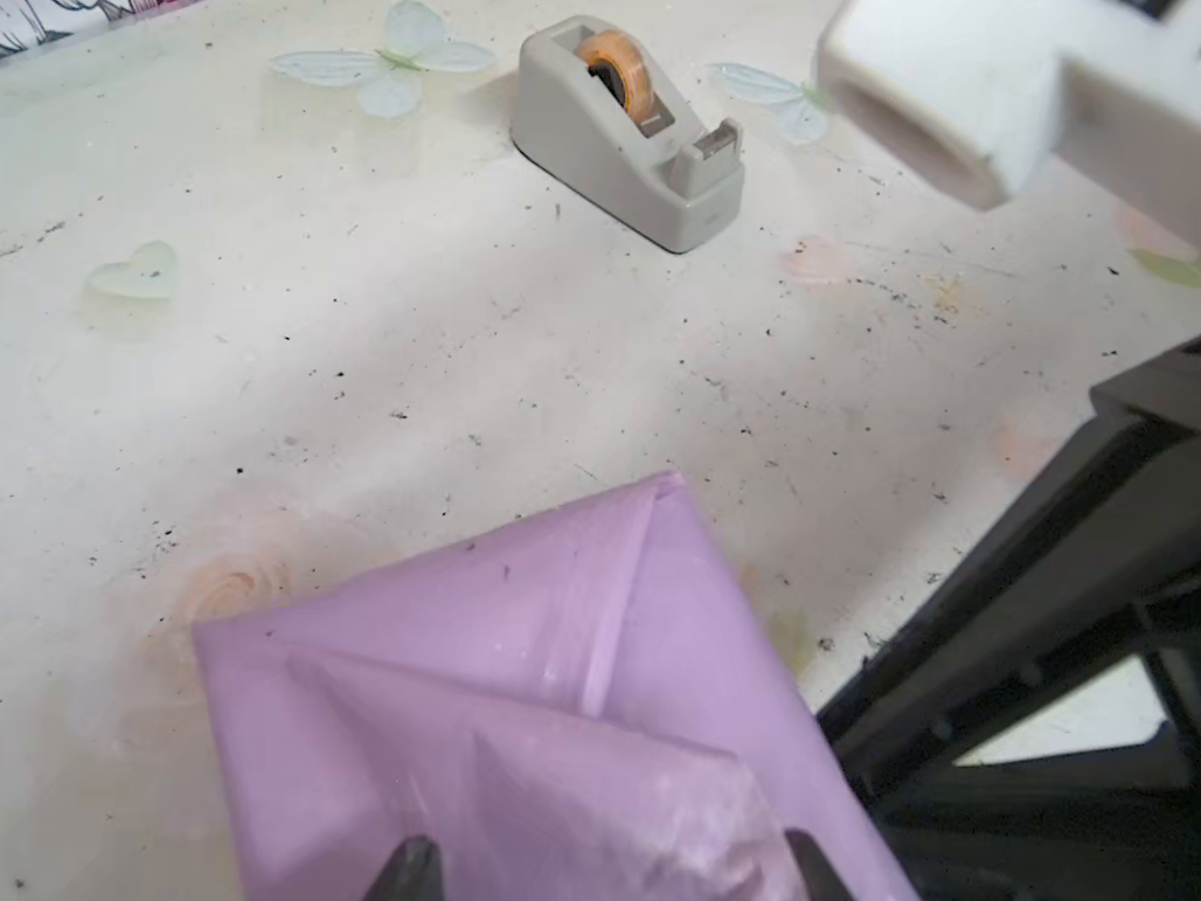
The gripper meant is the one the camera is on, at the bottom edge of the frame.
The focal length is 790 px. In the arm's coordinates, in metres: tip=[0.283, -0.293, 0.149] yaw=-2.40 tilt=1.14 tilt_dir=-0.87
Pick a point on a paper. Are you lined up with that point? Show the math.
Paper: at (512, 612)
Spot straight below the gripper: (604, 893)
Offset right in the picture ≈ -0.014 m
Offset up in the picture ≈ 0.036 m
Picture right, in the arm's axes = (cos(yaw), sin(yaw)) = (cos(-2.40), sin(-2.40)) = (-0.737, -0.675)
Picture up, in the arm's axes = (-sin(yaw), cos(yaw)) = (0.675, -0.737)
Move = offset right × picture right + offset up × picture up = -0.014 × (-0.737, -0.675) + 0.036 × (0.675, -0.737) = (0.035, -0.017) m
Target = tip + move = (0.283, -0.293) + (0.035, -0.017) = (0.318, -0.310) m
Distance to move = √(0.035² + (-0.017)²) = 0.039 m
Lined up (within 0.02 m)? 0.039 ≥ 0.02, so no
